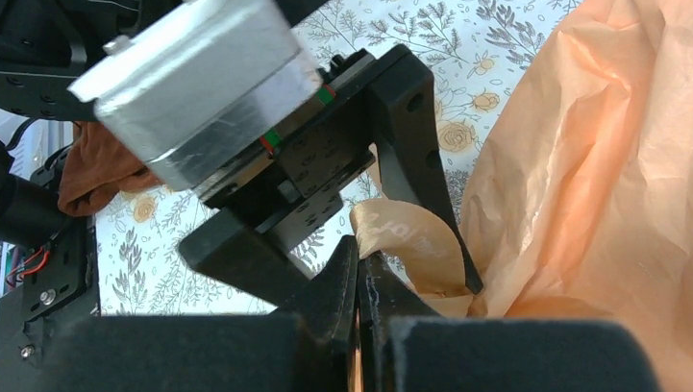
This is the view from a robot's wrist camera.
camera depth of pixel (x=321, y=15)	45.0 cm
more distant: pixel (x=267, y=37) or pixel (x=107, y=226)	Pixel (x=107, y=226)
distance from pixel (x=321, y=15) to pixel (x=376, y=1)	6.2 cm
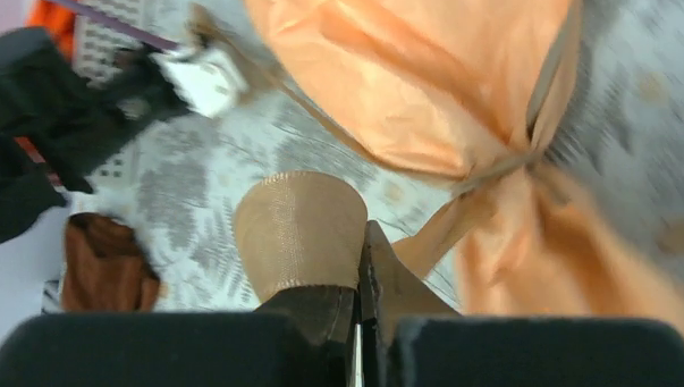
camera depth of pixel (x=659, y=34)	25.2 cm
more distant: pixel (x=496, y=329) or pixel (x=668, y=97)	Pixel (x=668, y=97)
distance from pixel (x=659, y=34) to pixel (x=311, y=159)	26.7 cm
